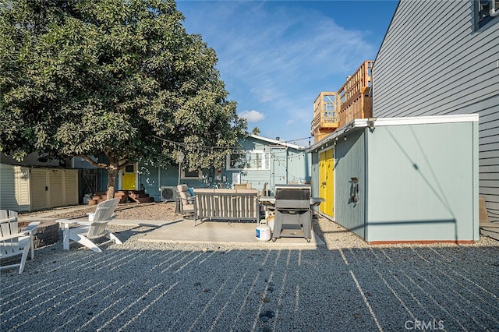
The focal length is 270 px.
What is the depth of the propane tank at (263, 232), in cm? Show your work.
Opposite edges: (263, 223), (263, 241)
Real size ≈ 33.4 cm
Size in pixels = 241 - 223 = 18 px
Depth = focal length × real size / size in pixels = 270 × 33.4 / 18 = 501.0 cm
